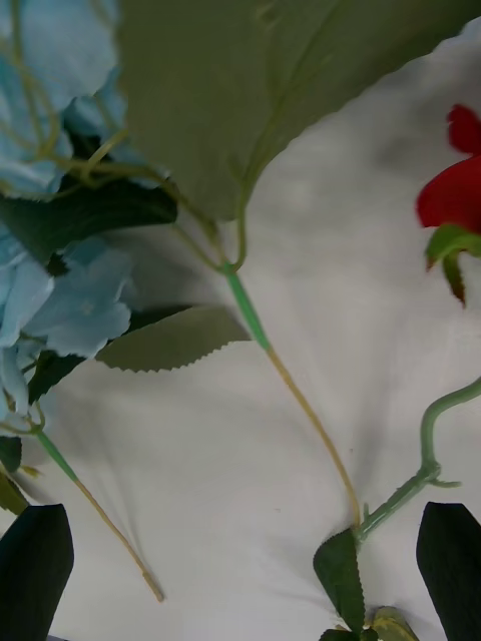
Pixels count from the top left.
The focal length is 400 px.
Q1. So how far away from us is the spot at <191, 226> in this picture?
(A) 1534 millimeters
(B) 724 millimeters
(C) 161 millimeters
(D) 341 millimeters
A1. C

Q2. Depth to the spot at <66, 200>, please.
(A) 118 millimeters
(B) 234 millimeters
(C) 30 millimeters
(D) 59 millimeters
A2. A

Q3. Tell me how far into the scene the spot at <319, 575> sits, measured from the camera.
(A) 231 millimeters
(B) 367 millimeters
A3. A

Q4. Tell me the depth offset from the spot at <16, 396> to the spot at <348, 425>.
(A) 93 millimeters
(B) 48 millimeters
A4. B

